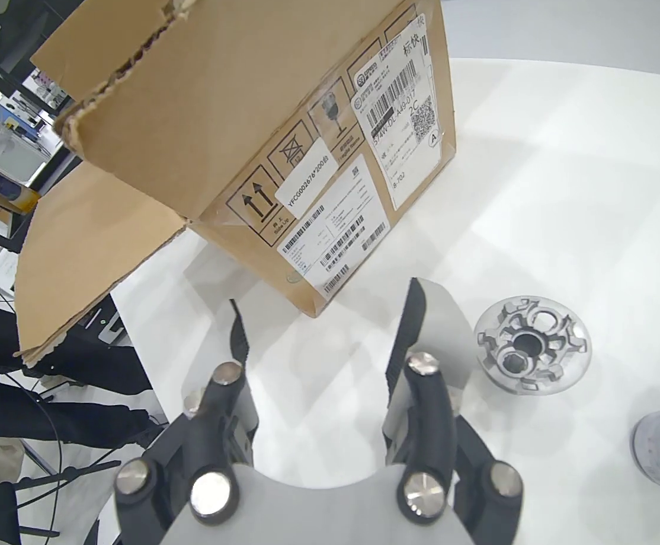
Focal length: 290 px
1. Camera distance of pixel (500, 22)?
1403 mm
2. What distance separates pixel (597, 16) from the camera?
1147 mm
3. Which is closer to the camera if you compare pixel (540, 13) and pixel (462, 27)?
pixel (540, 13)
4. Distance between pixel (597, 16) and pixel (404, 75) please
1801 mm
